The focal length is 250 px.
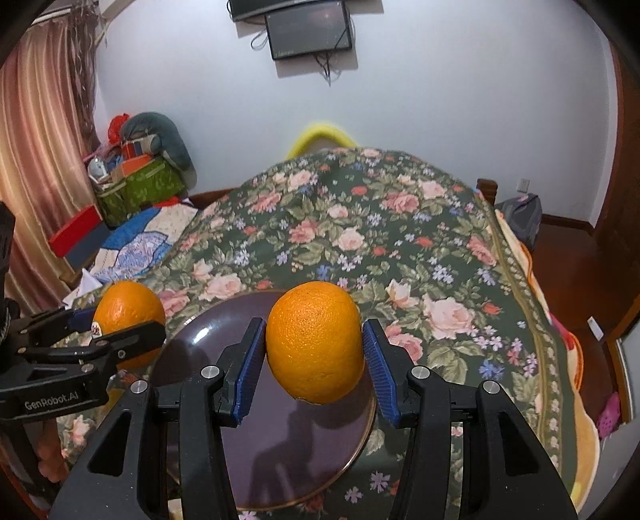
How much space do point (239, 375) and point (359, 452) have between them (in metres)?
0.116

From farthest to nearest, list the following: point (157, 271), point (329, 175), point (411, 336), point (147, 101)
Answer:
1. point (147, 101)
2. point (329, 175)
3. point (157, 271)
4. point (411, 336)

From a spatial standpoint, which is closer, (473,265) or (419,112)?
(473,265)

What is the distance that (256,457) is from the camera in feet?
0.432

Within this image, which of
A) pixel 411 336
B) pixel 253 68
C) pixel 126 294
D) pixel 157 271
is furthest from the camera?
pixel 253 68

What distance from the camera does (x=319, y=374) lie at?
99 millimetres

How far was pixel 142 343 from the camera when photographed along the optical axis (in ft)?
0.383

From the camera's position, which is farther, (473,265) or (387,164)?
(387,164)

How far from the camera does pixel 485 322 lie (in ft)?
0.641

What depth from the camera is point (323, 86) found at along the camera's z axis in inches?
39.82

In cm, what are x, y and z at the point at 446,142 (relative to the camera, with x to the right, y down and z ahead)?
(71.4, -65.7, 106.1)

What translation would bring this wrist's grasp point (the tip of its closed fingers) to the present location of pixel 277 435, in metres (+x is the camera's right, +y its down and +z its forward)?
(-0.027, 0.085, 0.016)

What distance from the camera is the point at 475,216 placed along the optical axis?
334mm

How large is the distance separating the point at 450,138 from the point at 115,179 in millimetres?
1937

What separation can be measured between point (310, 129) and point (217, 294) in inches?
46.70

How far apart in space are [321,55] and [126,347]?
52.35 inches

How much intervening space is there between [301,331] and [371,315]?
5.33 inches

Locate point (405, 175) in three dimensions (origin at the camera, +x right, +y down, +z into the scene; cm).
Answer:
(17.8, -17.1, 42.8)

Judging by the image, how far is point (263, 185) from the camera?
0.496 meters

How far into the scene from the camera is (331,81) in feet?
3.232

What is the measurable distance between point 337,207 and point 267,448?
13.58 inches

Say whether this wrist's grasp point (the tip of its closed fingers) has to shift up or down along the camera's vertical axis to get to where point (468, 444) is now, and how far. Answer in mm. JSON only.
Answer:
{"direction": "down", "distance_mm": 20}

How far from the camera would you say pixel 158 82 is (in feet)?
3.396

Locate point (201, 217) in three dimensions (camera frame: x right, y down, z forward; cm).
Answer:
(-27.7, -11.9, 56.7)

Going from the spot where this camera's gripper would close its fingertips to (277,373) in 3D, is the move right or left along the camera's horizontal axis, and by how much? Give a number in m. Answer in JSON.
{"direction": "left", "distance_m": 0.018}

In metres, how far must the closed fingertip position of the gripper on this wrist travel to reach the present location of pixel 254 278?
0.191

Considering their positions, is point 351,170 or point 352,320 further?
point 351,170
